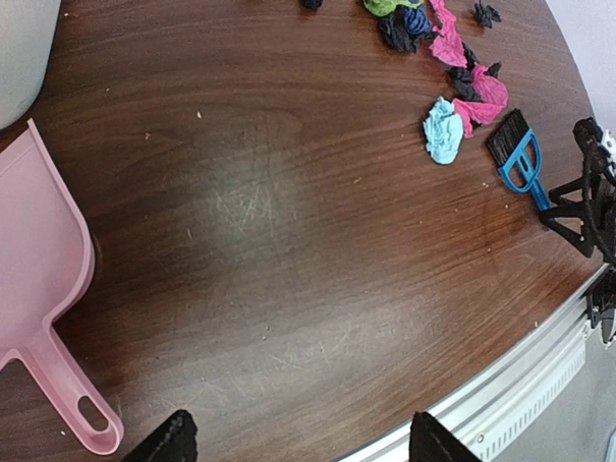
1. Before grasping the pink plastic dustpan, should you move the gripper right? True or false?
false
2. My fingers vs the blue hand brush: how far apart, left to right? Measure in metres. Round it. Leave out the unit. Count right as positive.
+0.24
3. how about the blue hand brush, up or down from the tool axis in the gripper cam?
up
